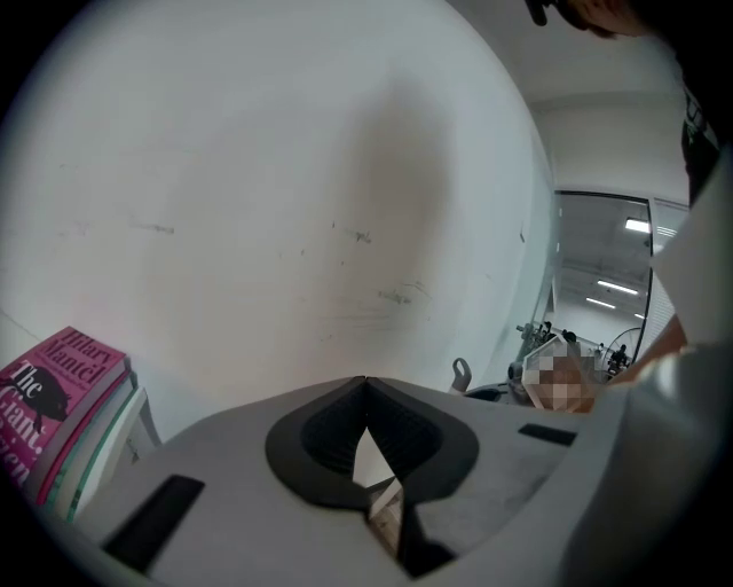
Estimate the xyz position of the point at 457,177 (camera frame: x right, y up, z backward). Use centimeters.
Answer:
(21.6, 27.8, -34.0)

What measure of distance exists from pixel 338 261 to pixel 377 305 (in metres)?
0.11

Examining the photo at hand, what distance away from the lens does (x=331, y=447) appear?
0.07 meters

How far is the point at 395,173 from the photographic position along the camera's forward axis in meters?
0.27

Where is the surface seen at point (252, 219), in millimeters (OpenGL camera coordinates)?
(-146, 94, -187)

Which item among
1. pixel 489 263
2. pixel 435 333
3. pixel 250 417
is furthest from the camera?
pixel 489 263

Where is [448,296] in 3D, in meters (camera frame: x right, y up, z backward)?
(0.207, -0.007, -0.416)

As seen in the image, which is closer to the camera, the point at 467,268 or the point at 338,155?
the point at 338,155

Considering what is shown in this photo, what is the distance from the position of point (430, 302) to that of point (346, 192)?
0.29m

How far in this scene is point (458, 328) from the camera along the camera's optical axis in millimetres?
484

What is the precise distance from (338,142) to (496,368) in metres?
1.30

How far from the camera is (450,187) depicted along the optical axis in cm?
33.5

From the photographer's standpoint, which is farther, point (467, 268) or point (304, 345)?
point (467, 268)

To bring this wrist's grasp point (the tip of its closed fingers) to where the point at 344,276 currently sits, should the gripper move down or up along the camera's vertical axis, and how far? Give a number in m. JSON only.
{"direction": "up", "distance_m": 0.079}

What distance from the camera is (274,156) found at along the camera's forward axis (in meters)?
0.18

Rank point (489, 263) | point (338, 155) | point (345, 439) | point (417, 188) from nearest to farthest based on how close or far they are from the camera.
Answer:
point (345, 439)
point (338, 155)
point (417, 188)
point (489, 263)

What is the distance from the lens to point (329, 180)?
220mm

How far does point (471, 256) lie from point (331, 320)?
405 mm

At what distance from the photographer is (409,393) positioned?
84 mm

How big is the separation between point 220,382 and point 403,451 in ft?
0.96

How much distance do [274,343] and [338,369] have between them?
12.9cm

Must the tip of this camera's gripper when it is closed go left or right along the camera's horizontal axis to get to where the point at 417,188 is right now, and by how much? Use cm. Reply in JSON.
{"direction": "right", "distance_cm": 8.8}

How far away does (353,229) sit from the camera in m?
0.26

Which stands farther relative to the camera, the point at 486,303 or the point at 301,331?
the point at 486,303

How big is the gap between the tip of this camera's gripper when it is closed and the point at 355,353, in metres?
0.22

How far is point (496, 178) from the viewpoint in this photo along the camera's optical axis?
430 mm

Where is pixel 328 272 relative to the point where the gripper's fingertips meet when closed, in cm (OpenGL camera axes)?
(-6.6, 8.5, -14.5)
